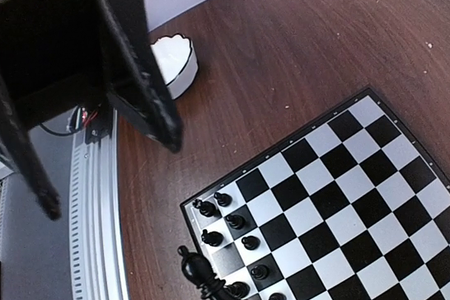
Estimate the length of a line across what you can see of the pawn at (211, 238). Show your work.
True span ≈ 2.4 cm
Edges: (201, 236), (222, 240)
Apparent span = √((222 - 201)² + (240 - 236)²) = 21 px
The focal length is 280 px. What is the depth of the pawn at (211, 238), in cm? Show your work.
Distance from the camera = focal length · true span / apparent span = 280 · 2.4 / 21 = 32.0 cm
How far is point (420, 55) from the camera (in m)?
0.311
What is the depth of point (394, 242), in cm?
23.7
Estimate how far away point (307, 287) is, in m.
0.254
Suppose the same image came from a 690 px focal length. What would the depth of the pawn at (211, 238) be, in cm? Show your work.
Distance from the camera = focal length · true span / apparent span = 690 · 2.4 / 21 = 78.9 cm
